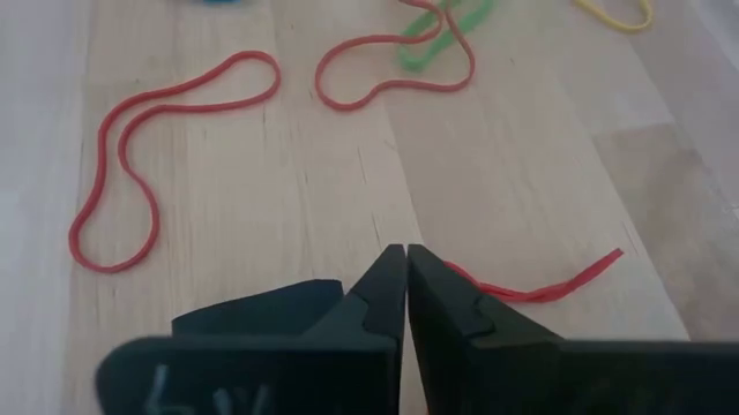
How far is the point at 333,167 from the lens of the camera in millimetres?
170

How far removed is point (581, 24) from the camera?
8.30 inches

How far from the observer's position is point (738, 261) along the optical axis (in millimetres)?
160

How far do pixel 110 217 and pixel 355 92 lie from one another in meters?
0.123

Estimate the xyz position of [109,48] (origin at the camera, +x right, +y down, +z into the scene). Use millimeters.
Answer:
(-133, -82, 191)

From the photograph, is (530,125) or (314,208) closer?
(314,208)

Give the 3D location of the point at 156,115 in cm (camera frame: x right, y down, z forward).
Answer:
(-10.1, -4.4, 17.7)

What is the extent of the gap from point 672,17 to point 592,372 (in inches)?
10.64

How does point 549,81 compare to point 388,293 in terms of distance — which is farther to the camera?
point 549,81

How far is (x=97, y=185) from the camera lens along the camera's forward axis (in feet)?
0.531

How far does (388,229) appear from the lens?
6.29 inches

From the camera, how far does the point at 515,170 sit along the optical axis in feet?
0.569

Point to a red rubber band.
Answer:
[542,294]

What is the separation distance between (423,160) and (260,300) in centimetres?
9.3

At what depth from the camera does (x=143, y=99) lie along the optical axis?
0.589 ft

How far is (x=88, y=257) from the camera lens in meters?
0.150

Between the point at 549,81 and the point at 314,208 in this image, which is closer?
the point at 314,208

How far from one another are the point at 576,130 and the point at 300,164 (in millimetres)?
135
